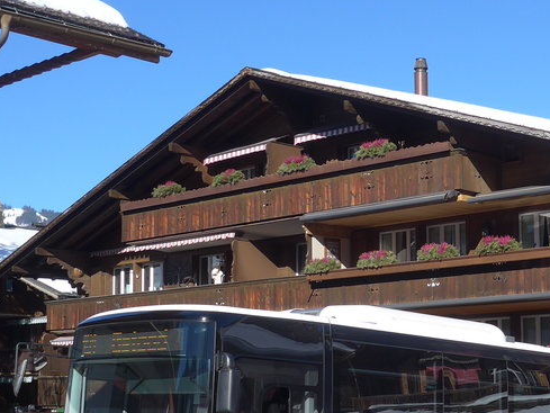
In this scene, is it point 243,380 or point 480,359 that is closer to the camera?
point 243,380

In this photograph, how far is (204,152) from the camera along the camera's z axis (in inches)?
1533

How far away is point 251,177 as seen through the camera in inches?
1518

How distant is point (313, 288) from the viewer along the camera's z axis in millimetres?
33025

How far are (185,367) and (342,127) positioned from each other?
76.0 feet

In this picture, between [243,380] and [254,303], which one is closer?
[243,380]

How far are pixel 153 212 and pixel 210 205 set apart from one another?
9.28 ft

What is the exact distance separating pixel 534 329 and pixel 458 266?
265 cm

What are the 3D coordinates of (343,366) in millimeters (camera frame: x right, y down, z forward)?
(735, 1714, 12654)

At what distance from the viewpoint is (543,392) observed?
1494cm

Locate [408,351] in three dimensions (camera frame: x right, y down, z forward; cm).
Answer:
(152, 165, 1339)

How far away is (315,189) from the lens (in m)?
33.4

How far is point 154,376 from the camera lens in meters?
11.9

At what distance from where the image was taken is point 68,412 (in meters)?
12.8

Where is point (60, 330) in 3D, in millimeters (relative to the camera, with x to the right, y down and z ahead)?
(-7093, 4123, 39981)

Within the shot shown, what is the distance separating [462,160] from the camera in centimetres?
2967

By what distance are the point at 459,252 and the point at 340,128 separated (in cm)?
554

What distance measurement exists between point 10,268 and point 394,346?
32375mm

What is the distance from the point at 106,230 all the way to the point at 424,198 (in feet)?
52.2

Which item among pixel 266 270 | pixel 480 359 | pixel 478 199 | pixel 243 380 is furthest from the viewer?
pixel 266 270

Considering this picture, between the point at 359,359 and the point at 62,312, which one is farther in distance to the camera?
the point at 62,312

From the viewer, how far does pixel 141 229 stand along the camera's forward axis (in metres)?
39.1

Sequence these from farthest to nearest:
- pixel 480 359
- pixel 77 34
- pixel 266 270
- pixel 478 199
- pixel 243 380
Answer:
pixel 266 270, pixel 478 199, pixel 77 34, pixel 480 359, pixel 243 380
